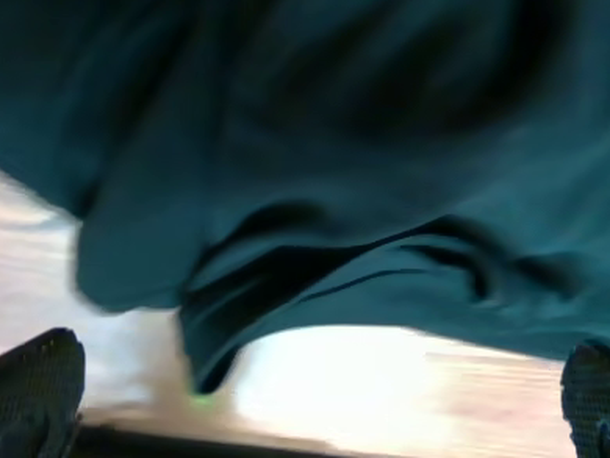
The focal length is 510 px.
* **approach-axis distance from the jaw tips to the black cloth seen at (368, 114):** 87mm
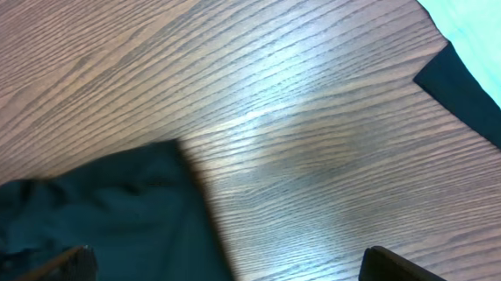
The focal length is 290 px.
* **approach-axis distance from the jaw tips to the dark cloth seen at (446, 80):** 166mm
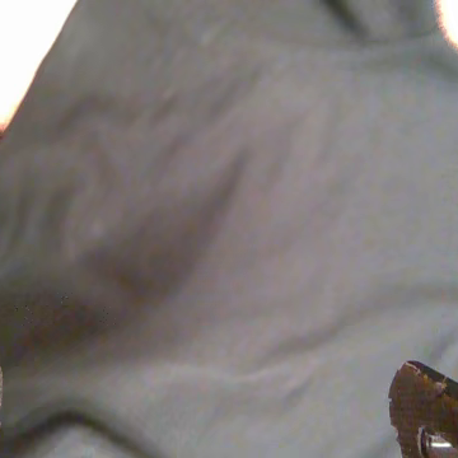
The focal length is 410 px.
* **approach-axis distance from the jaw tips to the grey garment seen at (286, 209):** 163mm
